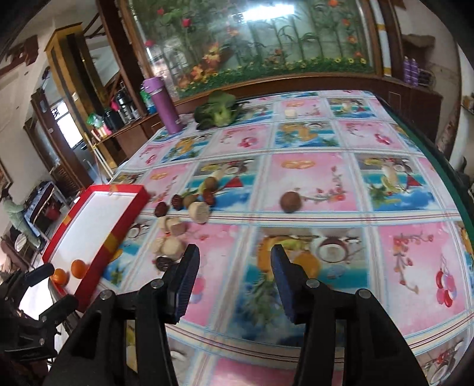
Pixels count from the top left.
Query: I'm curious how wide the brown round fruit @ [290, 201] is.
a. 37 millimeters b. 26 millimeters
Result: b.
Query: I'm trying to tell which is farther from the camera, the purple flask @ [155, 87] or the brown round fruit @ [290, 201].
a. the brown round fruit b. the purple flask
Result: b.
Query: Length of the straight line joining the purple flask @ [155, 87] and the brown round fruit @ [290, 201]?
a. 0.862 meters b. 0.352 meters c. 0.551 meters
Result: c.
